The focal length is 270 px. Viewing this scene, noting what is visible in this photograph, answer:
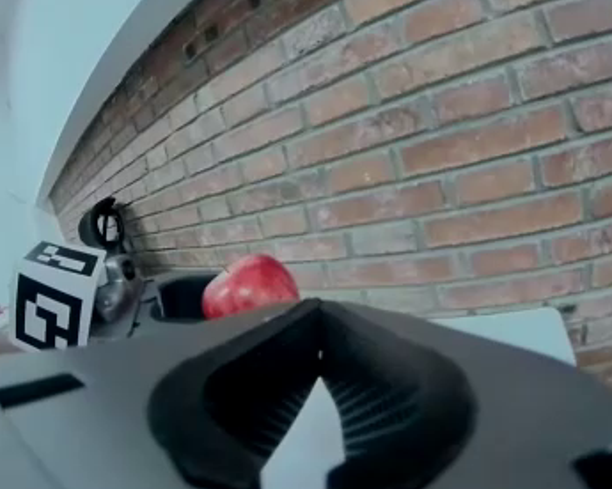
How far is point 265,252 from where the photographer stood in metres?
0.572

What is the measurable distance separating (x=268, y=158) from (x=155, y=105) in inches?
14.84

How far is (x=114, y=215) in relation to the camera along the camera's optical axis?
86.0 centimetres

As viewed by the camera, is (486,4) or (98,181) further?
(98,181)

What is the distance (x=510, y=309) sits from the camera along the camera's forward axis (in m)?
0.361

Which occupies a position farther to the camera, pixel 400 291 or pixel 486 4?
pixel 400 291

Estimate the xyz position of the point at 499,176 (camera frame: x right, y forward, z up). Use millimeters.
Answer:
(250, 287, 77)

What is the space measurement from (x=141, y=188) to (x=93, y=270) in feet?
2.230

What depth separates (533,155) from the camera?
253 mm

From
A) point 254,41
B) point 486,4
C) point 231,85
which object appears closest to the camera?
point 486,4

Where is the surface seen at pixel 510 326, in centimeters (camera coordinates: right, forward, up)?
(29.1, 33.8, -13.8)

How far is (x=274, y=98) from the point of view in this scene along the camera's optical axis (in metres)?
0.401

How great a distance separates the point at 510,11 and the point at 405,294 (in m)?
0.446

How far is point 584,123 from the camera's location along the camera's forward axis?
0.658 ft

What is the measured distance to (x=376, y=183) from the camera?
38.1 cm

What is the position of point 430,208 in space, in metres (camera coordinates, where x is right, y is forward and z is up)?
(0.177, 0.357, 0.046)

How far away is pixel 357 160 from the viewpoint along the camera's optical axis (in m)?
0.379

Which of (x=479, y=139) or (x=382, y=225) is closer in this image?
(x=479, y=139)

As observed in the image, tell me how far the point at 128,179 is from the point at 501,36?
99.3 cm

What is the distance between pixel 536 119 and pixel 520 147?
0.041 m

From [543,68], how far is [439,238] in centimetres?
27.1

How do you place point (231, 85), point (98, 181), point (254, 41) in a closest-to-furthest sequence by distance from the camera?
1. point (254, 41)
2. point (231, 85)
3. point (98, 181)

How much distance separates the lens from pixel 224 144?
1.643 ft
